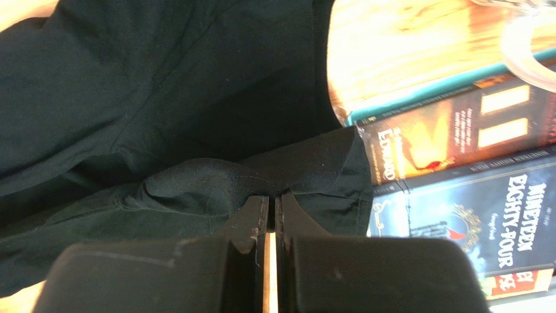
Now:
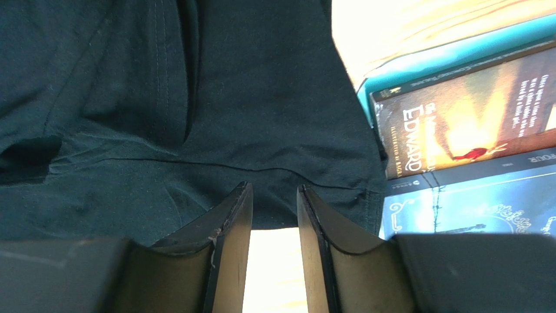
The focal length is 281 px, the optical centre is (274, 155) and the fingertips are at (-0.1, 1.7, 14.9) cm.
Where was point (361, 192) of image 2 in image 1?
[354, 201]
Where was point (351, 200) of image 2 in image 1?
[346, 208]
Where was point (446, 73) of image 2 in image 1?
[405, 107]
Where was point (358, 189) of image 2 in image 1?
[352, 199]
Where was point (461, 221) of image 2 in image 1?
[428, 218]
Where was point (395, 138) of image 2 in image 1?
[374, 153]
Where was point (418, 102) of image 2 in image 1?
[388, 127]
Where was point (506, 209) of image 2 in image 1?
[459, 208]
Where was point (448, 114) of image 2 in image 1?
[410, 135]
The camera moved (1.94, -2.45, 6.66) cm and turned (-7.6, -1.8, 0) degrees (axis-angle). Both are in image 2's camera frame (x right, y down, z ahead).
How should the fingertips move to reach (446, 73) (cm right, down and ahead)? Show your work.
Match in image 1: (405, 107)
Lens distortion: small
With the camera's turn undone = (405, 107) rotated by (7.6, 1.8, 0) degrees = (420, 66)
Parallax in x = 420 − 446 = -26 px
Pixels from centre = 420 − 274 = 146 px
Depth = (focal length × move right − pixels from centre × move ahead) / parallax = (281 × 1.94 − 146 × 6.66) / (-26) = (545.14 − 972.36) / (-26) = -427.22 / (-26) = 16.4 cm
Right of the camera ≈ 10.2 cm
Down from the camera ≈ -4.8 cm
From the fingertips = (right, down, depth) − fingertips = (10.2, -4.8, 16.4) − (-0.1, 1.7, 14.9) = (10.3, -6.5, 1.5) cm
Would closing now pinch that exact spot? no
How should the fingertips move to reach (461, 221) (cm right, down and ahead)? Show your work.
Match in image 1: (428, 218)
Lens distortion: small
With the camera's turn undone = (428, 218) rotated by (7.6, 1.8, 0) degrees = (436, 181)
Parallax in y = 181 − 221 = -40 px
Pixels from centre = 181 − 155 = 26 px
Depth = (focal length × move down − pixels from centre × move ahead) / parallax = (281 × (-2.45) − 26 × 6.66) / (-40) = (-688.45 − 173.16) / (-40) = -861.61 / (-40) = 21.5 cm
Right of the camera ≈ 14.5 cm
Down from the camera ≈ 5.1 cm
From the fingertips = (right, down, depth) − fingertips = (14.5, 5.1, 21.5) − (-0.1, 1.7, 14.9) = (14.6, 3.4, 6.6) cm
Would closing now pinch that exact spot? no
